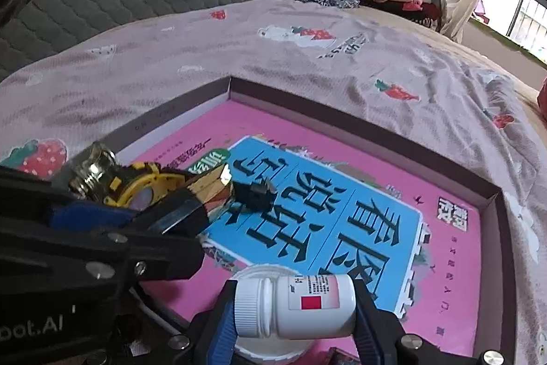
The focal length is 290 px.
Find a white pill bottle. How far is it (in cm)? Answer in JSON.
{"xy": [315, 307], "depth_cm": 10.1}
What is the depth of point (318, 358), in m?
0.129
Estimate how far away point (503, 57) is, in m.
1.846
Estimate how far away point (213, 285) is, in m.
0.149
